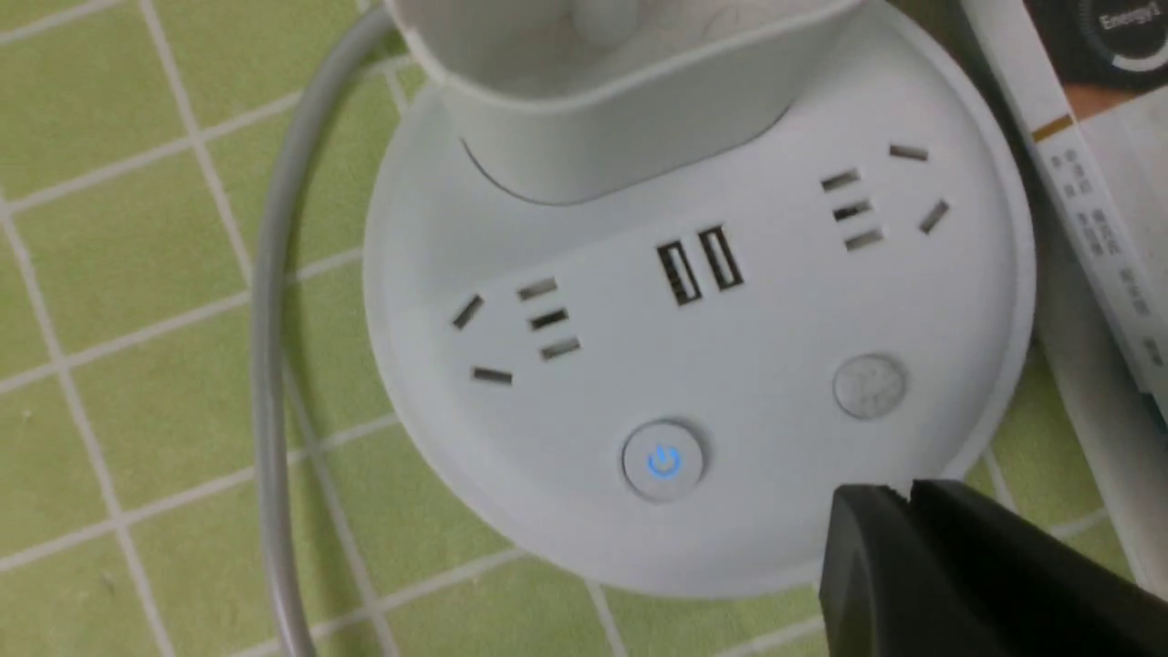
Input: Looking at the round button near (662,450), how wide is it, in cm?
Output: 1.5 centimeters
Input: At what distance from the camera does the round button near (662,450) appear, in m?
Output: 0.154 meters
